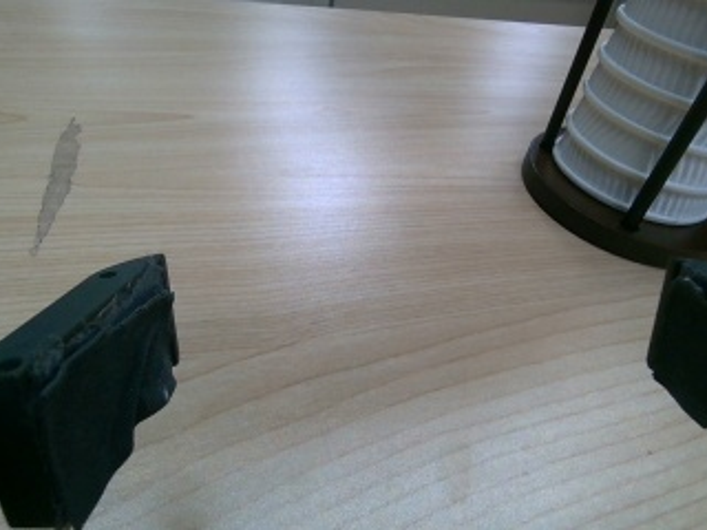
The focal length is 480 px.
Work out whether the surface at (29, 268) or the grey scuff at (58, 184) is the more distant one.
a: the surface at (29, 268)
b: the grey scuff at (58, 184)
b
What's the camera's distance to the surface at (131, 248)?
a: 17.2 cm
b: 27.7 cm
a
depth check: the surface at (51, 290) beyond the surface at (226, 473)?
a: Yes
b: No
a
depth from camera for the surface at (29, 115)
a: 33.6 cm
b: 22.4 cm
b
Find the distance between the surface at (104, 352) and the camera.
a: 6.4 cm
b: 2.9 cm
a
